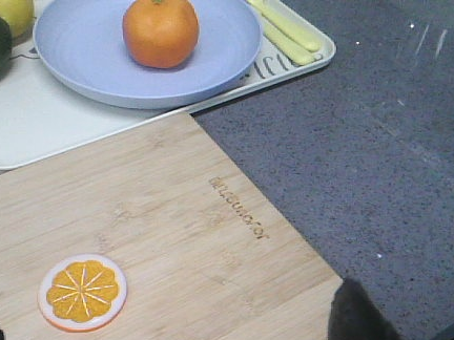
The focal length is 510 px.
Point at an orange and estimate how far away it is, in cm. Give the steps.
Position in the image: (160, 26)
Edges: (123, 34), (198, 34)
Apparent size = 198 - 123 = 75 px
Physical size ≈ 7.1 cm
Distance = focal length * physical size / apparent size = 510 * 7.1 / 75 = 48.3 cm
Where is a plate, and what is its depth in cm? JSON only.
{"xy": [78, 39], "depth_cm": 55.4}
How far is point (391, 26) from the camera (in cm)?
57.4
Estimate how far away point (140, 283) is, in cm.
34.6
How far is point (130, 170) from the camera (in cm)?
41.3
